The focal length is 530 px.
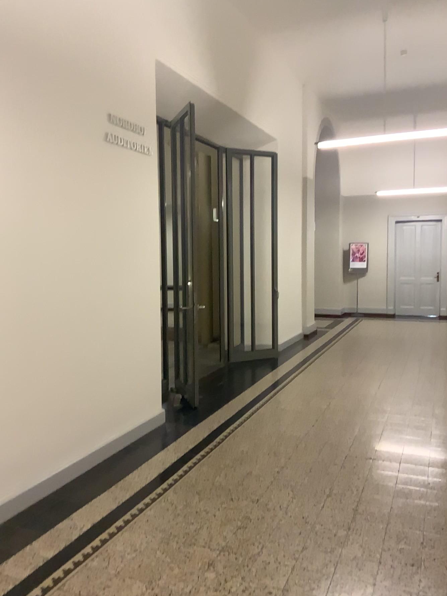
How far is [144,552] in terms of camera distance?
290 cm

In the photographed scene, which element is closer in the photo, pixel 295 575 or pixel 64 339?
pixel 295 575

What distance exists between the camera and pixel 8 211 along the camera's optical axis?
322cm

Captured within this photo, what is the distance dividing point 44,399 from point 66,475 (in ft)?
2.12

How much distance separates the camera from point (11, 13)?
321 centimetres

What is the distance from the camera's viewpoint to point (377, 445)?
446 cm

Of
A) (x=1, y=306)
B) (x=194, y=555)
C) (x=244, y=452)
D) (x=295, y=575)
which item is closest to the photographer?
(x=295, y=575)

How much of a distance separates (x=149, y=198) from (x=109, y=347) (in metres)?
1.40

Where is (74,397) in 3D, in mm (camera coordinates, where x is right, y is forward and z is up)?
(-1088, 3903, -722)

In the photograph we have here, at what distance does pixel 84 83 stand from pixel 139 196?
106 centimetres

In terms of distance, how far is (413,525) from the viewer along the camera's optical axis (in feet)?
10.5

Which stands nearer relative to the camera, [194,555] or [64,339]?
[194,555]

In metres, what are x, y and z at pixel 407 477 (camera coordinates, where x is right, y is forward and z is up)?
(1.31, 3.85, -1.28)

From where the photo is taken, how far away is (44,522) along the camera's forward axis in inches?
128

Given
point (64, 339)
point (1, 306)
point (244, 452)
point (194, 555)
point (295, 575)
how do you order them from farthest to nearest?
1. point (244, 452)
2. point (64, 339)
3. point (1, 306)
4. point (194, 555)
5. point (295, 575)

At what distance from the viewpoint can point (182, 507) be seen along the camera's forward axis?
11.2 ft

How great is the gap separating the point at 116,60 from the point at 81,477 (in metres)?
3.27

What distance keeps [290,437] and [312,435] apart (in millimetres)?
209

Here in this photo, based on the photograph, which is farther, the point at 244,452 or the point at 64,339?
the point at 244,452

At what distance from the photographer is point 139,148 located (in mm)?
4627

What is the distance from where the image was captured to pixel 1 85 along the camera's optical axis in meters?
3.14

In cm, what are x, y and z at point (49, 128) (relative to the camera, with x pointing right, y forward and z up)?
(-117, 355, 114)

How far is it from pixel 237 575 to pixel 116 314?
231cm
